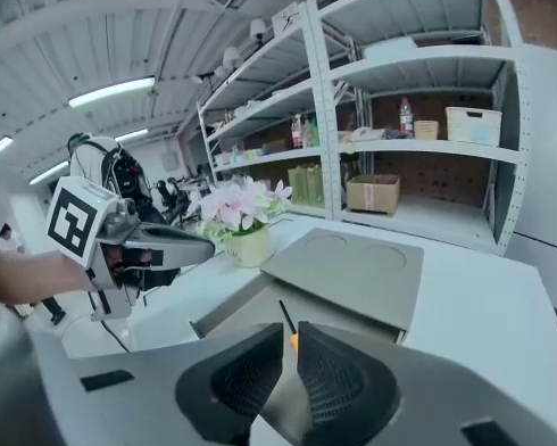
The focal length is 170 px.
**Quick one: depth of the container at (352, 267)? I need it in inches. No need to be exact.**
10 in

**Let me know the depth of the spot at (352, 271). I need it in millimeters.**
239 mm

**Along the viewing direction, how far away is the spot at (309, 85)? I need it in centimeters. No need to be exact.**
90 cm

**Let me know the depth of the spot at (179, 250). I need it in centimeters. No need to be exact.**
18 cm

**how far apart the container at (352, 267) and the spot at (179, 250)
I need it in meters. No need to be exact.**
0.24 m

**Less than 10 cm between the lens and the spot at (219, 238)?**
no

